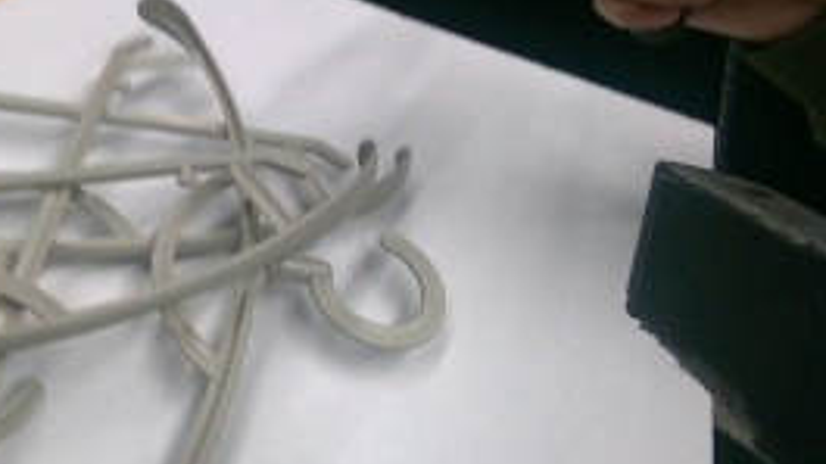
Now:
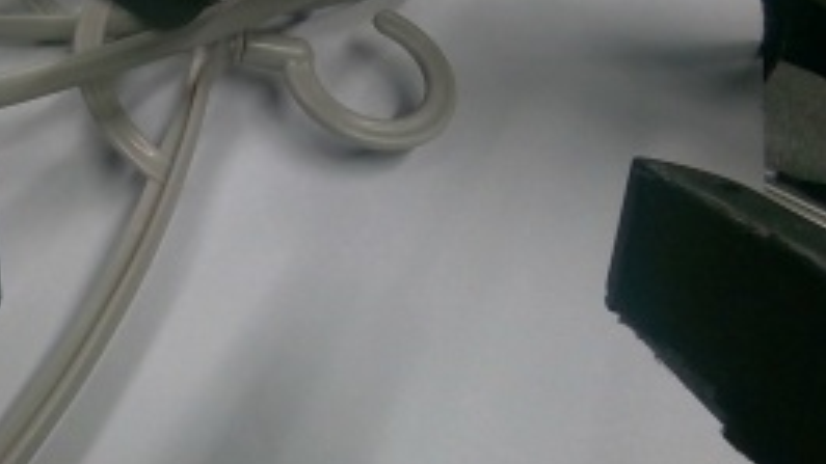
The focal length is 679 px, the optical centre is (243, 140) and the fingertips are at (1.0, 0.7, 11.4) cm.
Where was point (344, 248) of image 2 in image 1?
[360, 437]
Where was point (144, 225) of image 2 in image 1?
[209, 420]
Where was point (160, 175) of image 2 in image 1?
[219, 377]
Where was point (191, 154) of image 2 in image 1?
[242, 359]
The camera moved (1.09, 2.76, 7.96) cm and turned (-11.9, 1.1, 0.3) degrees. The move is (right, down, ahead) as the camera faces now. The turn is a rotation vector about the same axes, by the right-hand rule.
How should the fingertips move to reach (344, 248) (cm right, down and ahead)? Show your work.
In image 1: (360, 437)
Lens distortion: small, but there's too little parallax to triangulate reliably
Depth: about 21.8 cm
Right of the camera = (x - centre x) * depth / focal length = (344 - 243) * 21.8 / 679 = 3.2 cm
Down from the camera = (y - centre y) * depth / focal length = (248 - 140) * 21.8 / 679 = 3.5 cm
Offset = (right, down, depth) - fingertips = (3.2, 3.5, 21.8) - (1.0, 0.7, 11.4) = (2.2, 2.8, 10.4) cm
If I closed now, would that point be between the fingertips? no
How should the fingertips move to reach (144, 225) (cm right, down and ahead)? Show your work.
In image 1: (209, 420)
Lens distortion: small
With the camera's turn undone = (209, 420) rotated by (11.9, -1.1, -0.3) degrees = (199, 266)
Disparity in x = 199 - 144 = 55 px
Pixels from centre = 199 - 243 = -44 px
Depth = (focal length * move right - pixels from centre * move ahead) / disparity = (679 * 1.09 - (-44) * 7.96) / 55 = (740.11 - (-350.24)) / 55 = 1090.35 / 55 = 19.8 cm
Right of the camera = (x - centre x) * depth / focal length = (144 - 243) * 19.8 / 679 = -2.9 cm
Down from the camera = (y - centre y) * depth / focal length = (225 - 140) * 19.8 / 679 = 2.5 cm
Offset = (right, down, depth) - fingertips = (-2.9, 2.5, 19.8) - (1.0, 0.7, 11.4) = (-3.9, 1.8, 8.4) cm
If I closed now, would that point be between the fingertips? no
